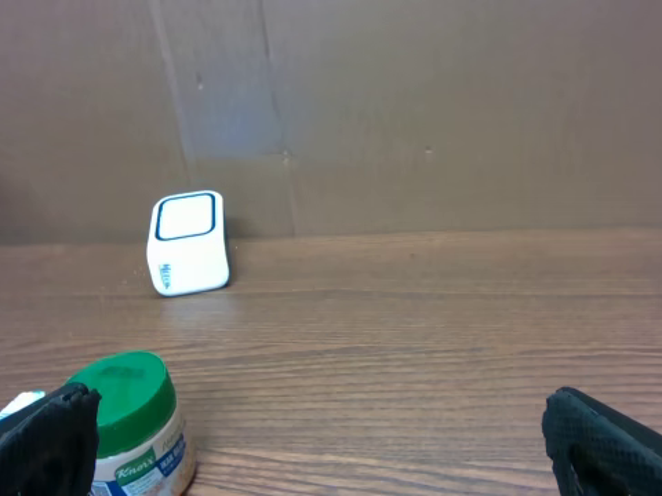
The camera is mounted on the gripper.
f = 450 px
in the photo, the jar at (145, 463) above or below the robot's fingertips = below
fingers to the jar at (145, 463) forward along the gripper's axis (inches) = 4.3
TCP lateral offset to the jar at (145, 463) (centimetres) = 11.0 left
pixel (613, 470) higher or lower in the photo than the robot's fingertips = lower
